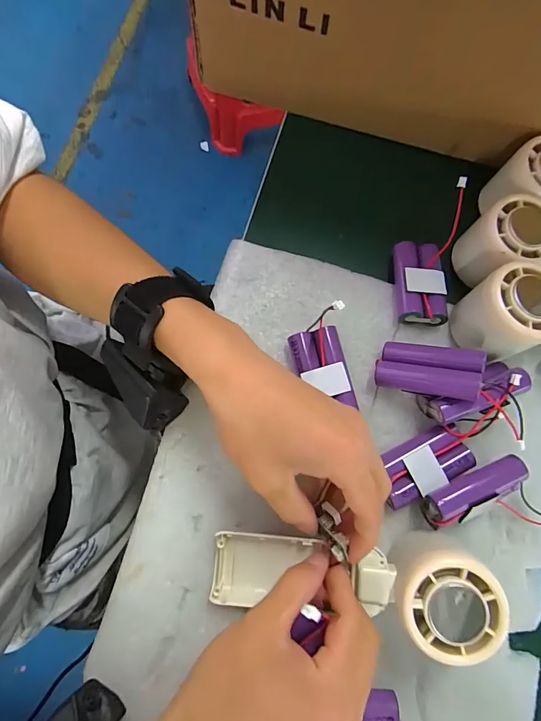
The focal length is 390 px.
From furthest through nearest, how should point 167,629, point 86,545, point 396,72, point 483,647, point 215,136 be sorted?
point 215,136 > point 86,545 > point 396,72 > point 167,629 > point 483,647

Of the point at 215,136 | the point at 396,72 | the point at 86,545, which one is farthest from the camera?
the point at 215,136

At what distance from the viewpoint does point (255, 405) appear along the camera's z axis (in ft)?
0.662

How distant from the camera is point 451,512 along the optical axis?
0.241 metres

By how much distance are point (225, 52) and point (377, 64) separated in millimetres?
115

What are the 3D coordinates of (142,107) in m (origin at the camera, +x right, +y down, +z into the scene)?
(-0.383, -0.756, 1.206)

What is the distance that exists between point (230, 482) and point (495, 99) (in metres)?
0.330

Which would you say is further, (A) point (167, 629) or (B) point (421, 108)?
(B) point (421, 108)

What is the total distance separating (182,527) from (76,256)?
0.600 feet

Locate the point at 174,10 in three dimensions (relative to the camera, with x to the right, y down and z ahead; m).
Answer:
(-0.274, -1.009, 1.161)

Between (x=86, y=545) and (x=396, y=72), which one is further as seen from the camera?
(x=86, y=545)

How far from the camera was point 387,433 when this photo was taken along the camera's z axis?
0.282 metres

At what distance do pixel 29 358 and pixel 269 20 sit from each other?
10.97 inches

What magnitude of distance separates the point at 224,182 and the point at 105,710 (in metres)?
1.154

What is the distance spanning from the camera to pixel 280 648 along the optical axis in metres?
0.193

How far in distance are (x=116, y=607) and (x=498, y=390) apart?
0.279 m

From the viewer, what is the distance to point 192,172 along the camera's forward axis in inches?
46.52

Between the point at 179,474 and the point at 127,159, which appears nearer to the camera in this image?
the point at 179,474

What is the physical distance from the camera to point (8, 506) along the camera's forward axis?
233 millimetres

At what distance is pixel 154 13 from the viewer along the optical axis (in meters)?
1.219

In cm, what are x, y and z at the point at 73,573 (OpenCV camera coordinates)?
(-18.0, 19.6, 36.5)

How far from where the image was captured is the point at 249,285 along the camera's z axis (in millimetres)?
304

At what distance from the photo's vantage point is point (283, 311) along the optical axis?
0.298 metres
